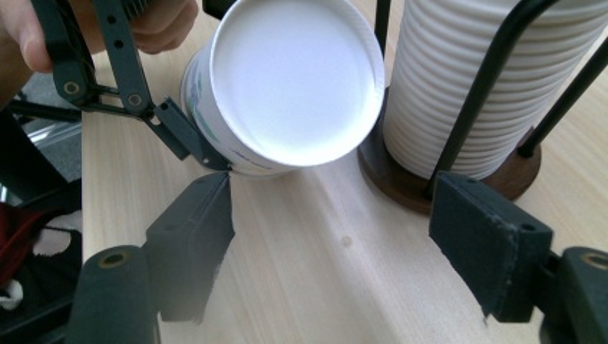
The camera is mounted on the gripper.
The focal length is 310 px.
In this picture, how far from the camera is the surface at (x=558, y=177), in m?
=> 0.182 m
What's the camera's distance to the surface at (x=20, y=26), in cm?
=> 11.5 cm
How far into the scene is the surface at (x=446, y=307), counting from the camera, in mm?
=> 154 mm
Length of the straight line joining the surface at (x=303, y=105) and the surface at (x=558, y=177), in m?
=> 0.176 m
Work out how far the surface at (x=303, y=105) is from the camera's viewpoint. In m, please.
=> 0.092 m
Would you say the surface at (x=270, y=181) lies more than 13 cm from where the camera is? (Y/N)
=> Y
